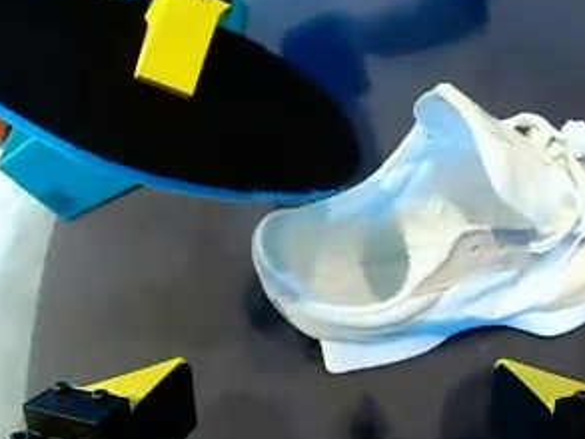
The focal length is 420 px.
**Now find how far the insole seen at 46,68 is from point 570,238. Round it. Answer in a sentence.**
The distance is about 24 cm.

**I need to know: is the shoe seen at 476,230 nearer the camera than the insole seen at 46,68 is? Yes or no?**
no

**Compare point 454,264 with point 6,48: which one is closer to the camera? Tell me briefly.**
Point 6,48, by the look of it.

